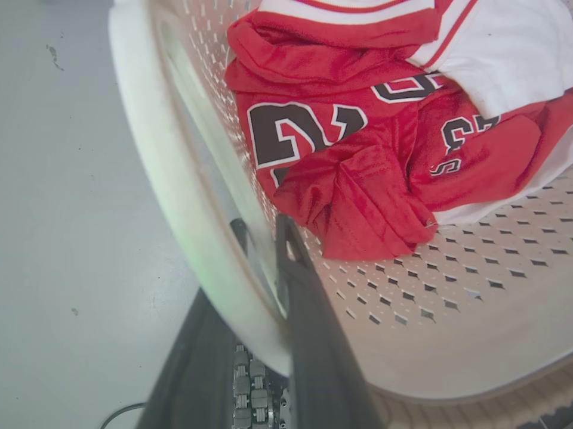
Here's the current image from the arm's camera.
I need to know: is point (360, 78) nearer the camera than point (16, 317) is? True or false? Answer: true
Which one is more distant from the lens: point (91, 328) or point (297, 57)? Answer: point (91, 328)
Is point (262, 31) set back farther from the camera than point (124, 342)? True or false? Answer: false
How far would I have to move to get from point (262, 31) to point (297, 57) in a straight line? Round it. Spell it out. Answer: three centimetres
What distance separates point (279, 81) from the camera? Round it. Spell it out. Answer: twenty centimetres
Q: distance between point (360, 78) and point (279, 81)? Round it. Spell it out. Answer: six centimetres
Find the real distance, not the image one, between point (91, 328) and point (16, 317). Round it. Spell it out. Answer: twelve centimetres
